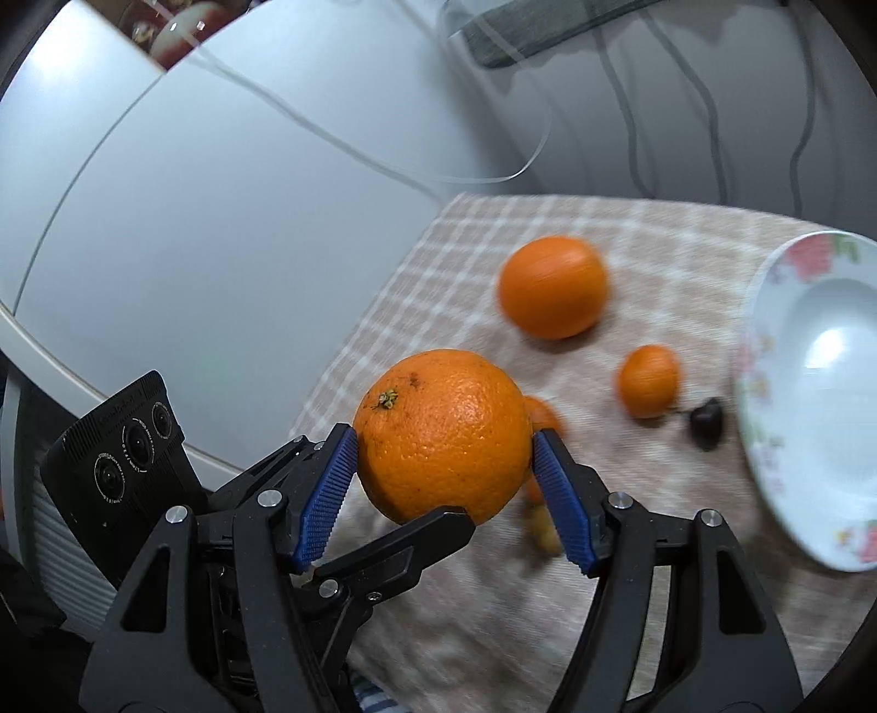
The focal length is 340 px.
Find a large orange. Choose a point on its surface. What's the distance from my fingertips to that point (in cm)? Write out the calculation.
Where the fingertips would meet: pixel (443, 439), depth: about 12.9 cm
Large orange: pixel (443, 426), depth: about 10.2 cm
Ahead = object depth - fingertip depth = 10.2 - 12.9 = -2.7 cm
Right of the fingertips: about 0.0 cm
Down from the fingertips: about -1.2 cm
Straight-line distance = sqrt(ahead^2 + right^2 + down^2) = sqrt((-2.7)^2 + 0.0^2 + (-1.2)^2) = 3.0 cm
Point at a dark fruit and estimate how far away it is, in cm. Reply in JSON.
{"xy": [705, 419], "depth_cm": 12.1}
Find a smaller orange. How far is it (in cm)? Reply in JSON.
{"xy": [650, 374], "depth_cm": 13.7}
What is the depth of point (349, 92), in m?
0.31
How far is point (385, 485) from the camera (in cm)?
10.5
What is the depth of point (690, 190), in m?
0.33
